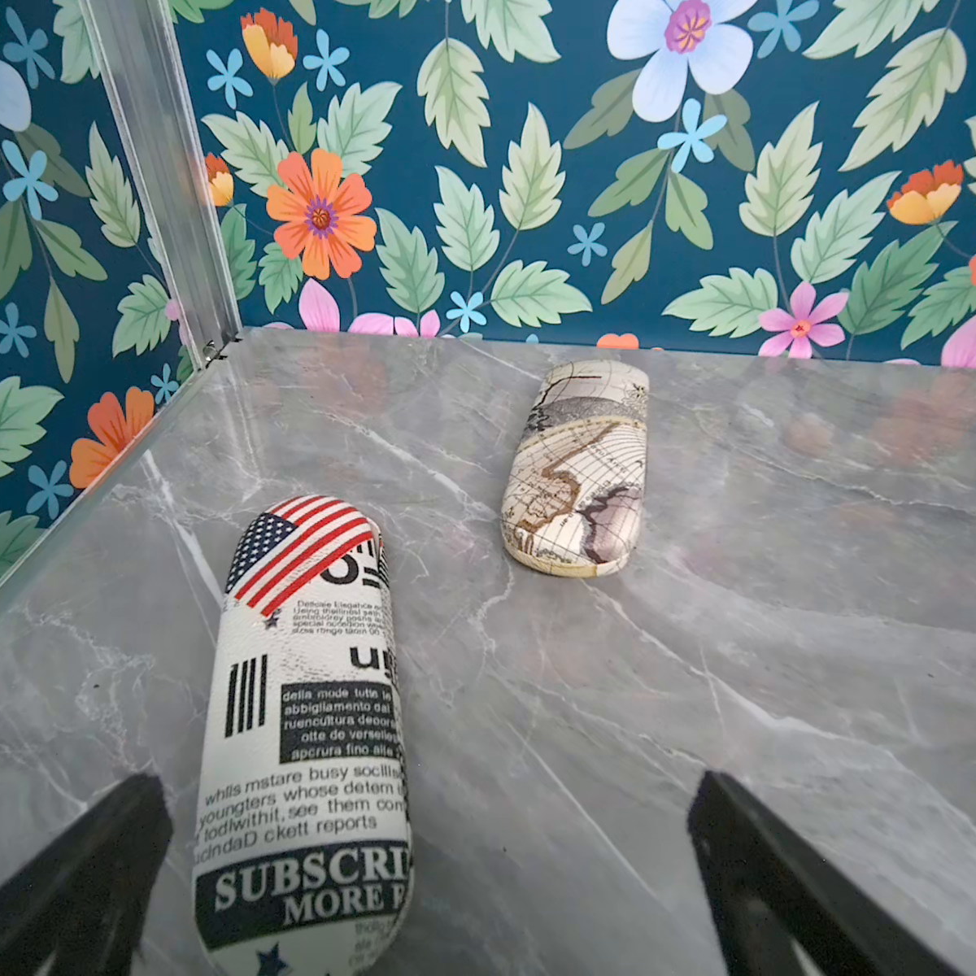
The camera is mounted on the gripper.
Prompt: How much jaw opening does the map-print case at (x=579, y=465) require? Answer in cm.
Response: Just about 5.8 centimetres.

